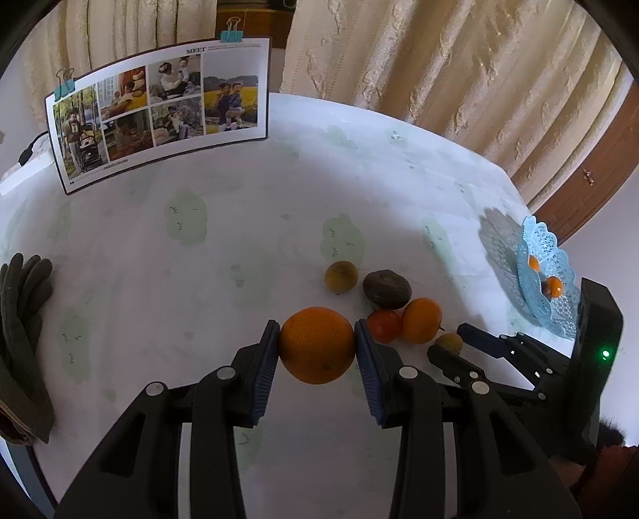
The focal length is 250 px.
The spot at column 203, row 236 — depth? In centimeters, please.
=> Close to 20.3cm.
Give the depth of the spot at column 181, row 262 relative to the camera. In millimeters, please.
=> I'd say 187mm.
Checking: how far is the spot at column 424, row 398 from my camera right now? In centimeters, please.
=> Somewhere near 6.3cm.
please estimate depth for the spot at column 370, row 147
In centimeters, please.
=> Somewhere near 33.3cm.
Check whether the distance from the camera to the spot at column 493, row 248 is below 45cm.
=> yes
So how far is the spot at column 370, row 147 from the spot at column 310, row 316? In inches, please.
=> About 12.2in apart.
